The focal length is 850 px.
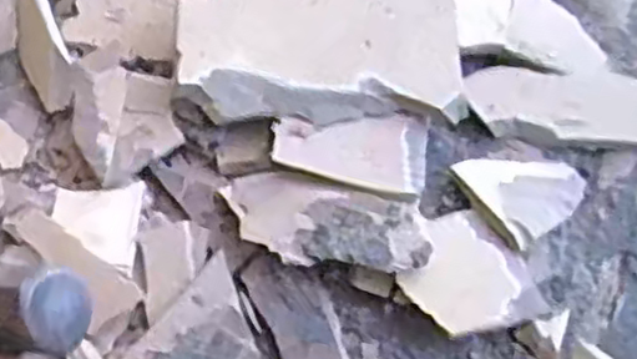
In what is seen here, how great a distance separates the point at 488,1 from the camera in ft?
2.067

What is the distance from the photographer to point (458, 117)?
1.931 ft

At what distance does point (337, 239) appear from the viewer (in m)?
0.550

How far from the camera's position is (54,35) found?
58.2cm

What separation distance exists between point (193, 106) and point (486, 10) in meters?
0.220

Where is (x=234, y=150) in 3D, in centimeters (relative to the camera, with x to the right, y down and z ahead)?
(-5.8, -2.0, 58.0)

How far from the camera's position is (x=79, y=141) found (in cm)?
56.2

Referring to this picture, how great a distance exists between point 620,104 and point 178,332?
1.129 ft

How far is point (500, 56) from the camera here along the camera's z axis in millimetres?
624

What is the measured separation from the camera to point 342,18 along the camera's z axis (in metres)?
0.593

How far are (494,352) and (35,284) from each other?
332 mm

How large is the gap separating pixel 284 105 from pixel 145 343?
18.0 cm

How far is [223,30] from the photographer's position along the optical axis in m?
0.578

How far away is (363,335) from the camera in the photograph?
563 mm

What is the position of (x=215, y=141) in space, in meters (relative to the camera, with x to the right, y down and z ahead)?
(-0.072, -0.026, 0.580)

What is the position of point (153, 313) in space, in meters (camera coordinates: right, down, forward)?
(-0.106, 0.086, 0.537)

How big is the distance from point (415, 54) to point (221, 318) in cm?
21.9

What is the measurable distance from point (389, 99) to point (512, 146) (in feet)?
0.312
